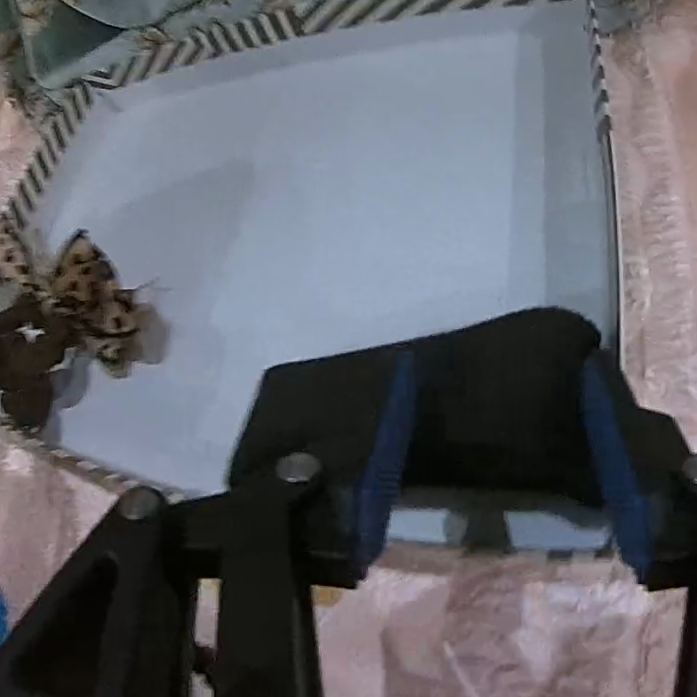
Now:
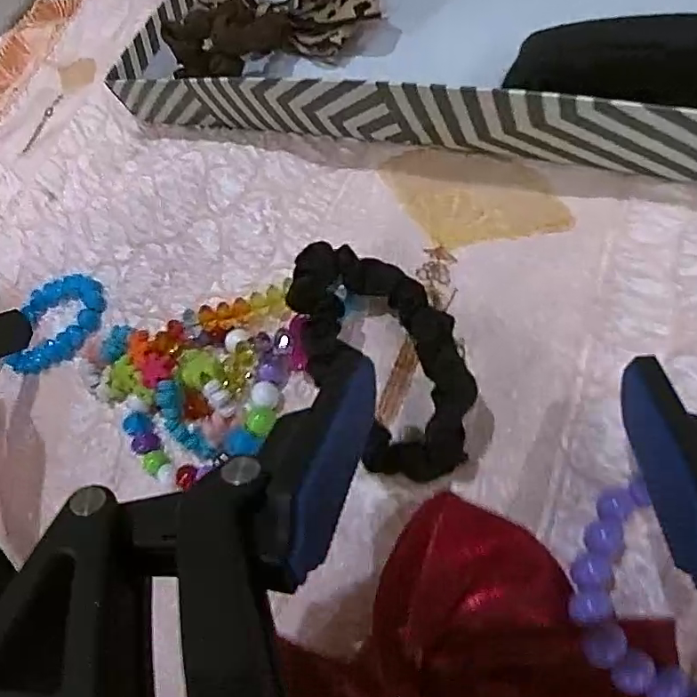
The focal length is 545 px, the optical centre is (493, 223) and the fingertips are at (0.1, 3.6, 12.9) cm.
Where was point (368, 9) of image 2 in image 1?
[125, 324]
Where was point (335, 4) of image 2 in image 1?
[101, 310]
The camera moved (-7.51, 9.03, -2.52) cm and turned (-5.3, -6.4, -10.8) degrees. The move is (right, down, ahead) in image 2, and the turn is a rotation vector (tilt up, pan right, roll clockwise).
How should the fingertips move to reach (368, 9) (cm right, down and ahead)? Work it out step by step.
In image 1: (125, 324)
Lens distortion: too large to triangulate
Depth by eye ≈ 22.3 cm
Right of the camera ≈ -5.5 cm
Down from the camera ≈ -9.5 cm
Offset = (right, down, depth) − fingertips = (-5.5, -9.5, 22.3) − (0.1, 3.6, 12.9) = (-5.6, -13.1, 9.4) cm
Between the fingers? no
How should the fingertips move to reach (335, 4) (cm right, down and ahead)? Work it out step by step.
In image 1: (101, 310)
Lens distortion: too large to triangulate
Depth by eye ≈ 23.0 cm
Right of the camera ≈ -7.3 cm
Down from the camera ≈ -10.2 cm
Offset = (right, down, depth) − fingertips = (-7.3, -10.2, 23.0) − (0.1, 3.6, 12.9) = (-7.4, -13.8, 10.1) cm
Between the fingers? no
